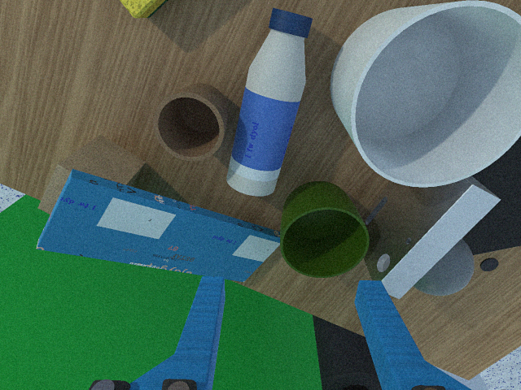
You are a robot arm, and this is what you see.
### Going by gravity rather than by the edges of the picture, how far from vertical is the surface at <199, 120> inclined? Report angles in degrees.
Approx. 90 deg

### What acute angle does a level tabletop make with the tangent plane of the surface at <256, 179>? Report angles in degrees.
Approx. 8 deg

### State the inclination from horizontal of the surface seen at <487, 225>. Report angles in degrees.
Approx. 0 deg

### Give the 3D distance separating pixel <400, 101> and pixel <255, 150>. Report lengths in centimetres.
Approx. 13.5 cm

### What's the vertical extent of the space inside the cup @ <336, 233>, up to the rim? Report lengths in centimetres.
Approx. 5.4 cm

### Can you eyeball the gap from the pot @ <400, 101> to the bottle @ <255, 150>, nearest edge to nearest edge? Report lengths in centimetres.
Approx. 2.3 cm

